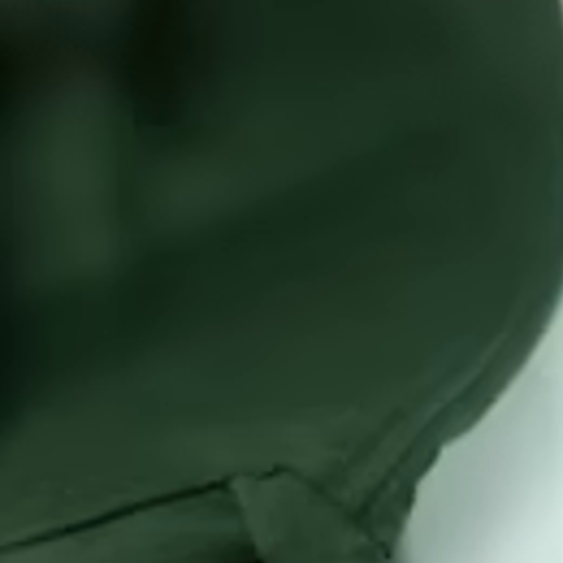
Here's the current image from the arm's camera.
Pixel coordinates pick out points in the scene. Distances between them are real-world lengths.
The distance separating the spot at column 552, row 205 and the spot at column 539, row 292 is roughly 0.020 m.
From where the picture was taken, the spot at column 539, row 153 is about 0.219 m away.
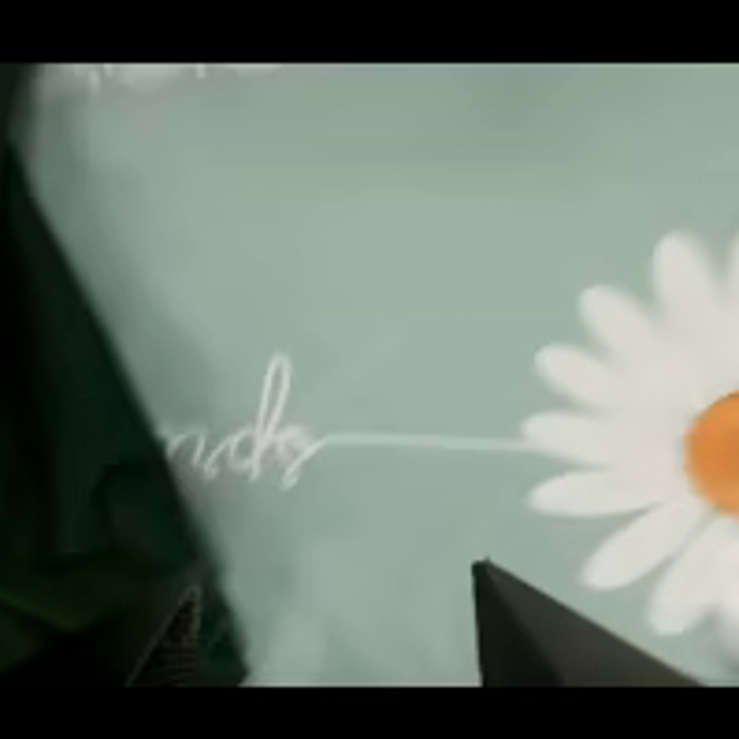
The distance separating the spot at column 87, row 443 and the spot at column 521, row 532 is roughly 0.146 m.
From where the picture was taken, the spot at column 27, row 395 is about 0.286 m away.
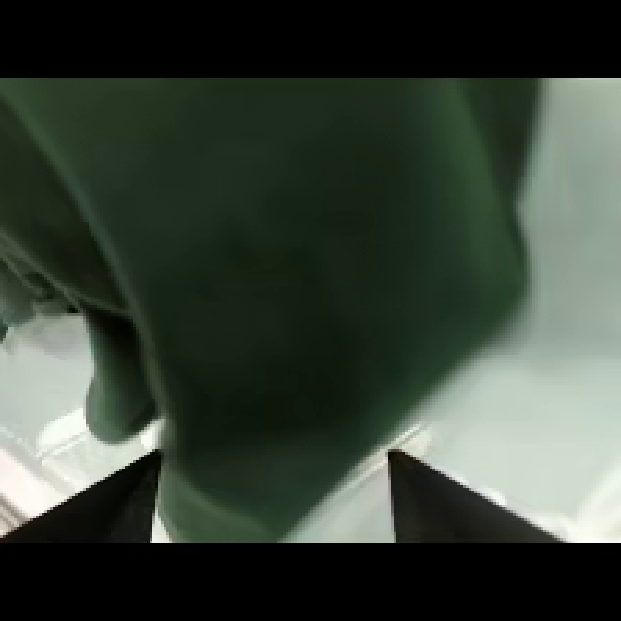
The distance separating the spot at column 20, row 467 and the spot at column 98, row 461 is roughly 0.112 m.
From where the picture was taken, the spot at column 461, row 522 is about 0.144 m away.
